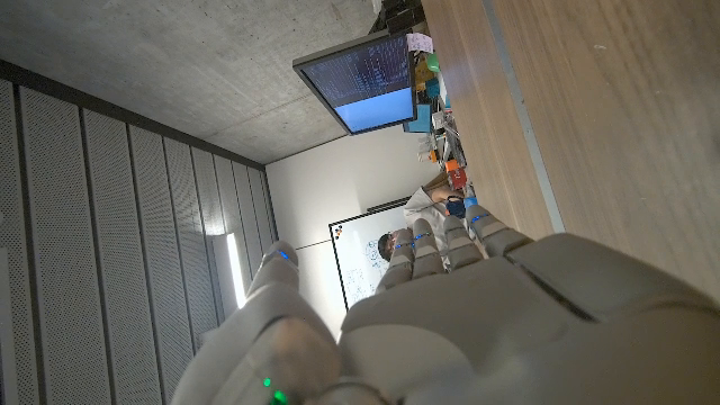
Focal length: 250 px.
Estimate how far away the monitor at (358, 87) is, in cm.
92.0
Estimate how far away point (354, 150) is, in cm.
244.2
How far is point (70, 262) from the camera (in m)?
1.049
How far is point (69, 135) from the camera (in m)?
1.147
